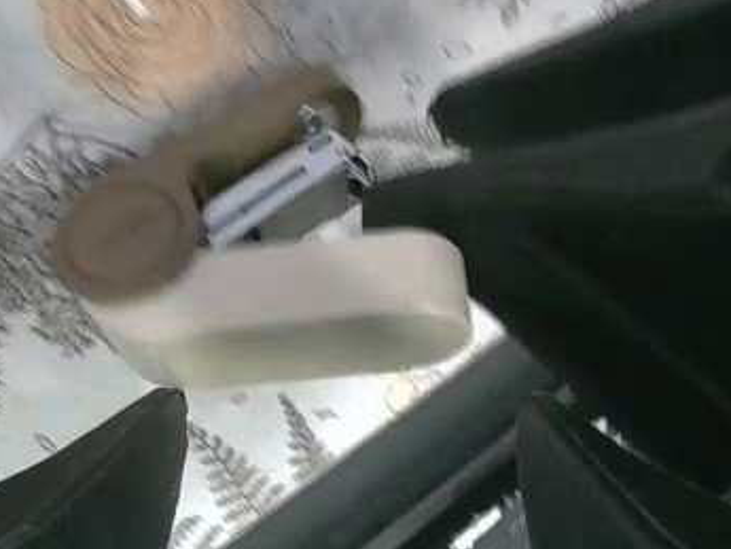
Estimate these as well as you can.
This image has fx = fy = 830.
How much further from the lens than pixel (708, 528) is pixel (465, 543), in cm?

13.1 centimetres

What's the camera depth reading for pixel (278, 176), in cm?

15.2 centimetres

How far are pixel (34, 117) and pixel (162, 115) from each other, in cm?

2.4 centimetres

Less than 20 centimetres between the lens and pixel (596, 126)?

yes

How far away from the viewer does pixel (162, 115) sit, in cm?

16.4 centimetres

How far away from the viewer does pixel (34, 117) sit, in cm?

15.4 centimetres

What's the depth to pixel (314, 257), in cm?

13.3 centimetres

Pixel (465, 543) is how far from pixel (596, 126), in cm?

11.9 centimetres

